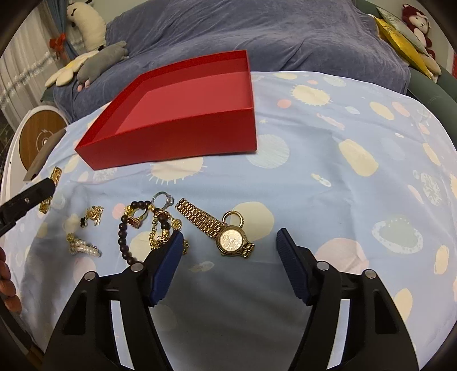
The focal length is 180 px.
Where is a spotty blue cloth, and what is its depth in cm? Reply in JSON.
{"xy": [353, 166], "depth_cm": 13.9}
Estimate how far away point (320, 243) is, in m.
0.114
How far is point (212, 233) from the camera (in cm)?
13.1
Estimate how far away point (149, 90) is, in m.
0.331
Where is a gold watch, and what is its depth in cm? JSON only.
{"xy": [230, 239], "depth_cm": 12.4}
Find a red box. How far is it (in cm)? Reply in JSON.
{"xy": [192, 107], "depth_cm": 24.3}
